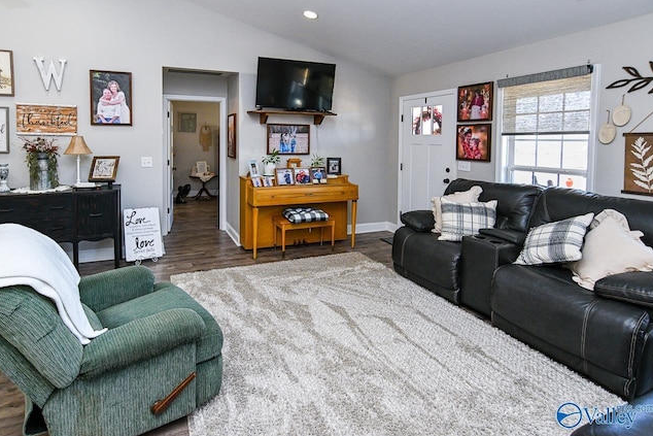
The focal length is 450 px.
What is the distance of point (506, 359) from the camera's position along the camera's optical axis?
2783mm

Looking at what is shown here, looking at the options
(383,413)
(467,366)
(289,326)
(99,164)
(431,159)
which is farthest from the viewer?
(431,159)

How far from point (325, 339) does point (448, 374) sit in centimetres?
85

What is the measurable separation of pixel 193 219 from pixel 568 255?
6365mm

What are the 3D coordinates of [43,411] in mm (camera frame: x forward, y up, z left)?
(1777, -763, 1114)

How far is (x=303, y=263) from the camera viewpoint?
5000 millimetres

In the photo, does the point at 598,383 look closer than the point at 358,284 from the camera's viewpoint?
Yes

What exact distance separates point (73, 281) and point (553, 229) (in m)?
2.97

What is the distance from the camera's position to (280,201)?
212 inches

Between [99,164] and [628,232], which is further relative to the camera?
[99,164]

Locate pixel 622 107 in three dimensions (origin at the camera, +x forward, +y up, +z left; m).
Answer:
(3.59, 0.88, -2.36)

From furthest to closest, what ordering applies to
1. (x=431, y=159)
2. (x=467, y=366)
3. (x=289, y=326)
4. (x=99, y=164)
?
1. (x=431, y=159)
2. (x=99, y=164)
3. (x=289, y=326)
4. (x=467, y=366)

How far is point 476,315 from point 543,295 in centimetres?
81

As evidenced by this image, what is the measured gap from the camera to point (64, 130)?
4855 millimetres

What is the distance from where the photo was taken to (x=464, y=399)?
2350 mm

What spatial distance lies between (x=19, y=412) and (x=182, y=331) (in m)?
1.04

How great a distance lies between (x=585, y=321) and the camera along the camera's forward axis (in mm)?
2490

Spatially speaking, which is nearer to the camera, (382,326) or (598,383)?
(598,383)

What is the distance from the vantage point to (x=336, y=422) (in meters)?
2.16

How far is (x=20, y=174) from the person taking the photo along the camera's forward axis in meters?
4.74

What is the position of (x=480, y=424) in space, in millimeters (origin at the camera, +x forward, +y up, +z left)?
(2141, -978, -731)

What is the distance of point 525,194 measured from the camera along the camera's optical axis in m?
3.78

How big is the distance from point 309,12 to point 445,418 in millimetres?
4195
